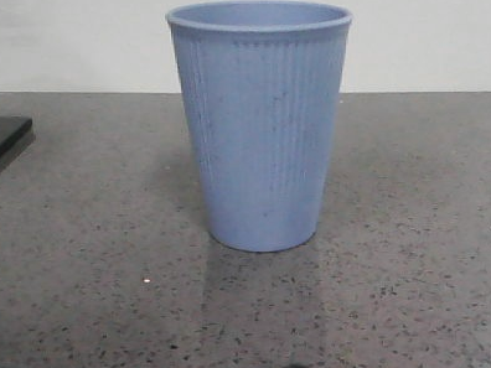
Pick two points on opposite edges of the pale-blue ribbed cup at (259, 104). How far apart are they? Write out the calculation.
Actual span: about 12.4 cm
Edges: (259, 0), (259, 252)
Span in the image = 252 - 0 = 252 px
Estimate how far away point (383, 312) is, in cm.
25.4
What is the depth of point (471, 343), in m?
0.24
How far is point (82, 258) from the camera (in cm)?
29.3
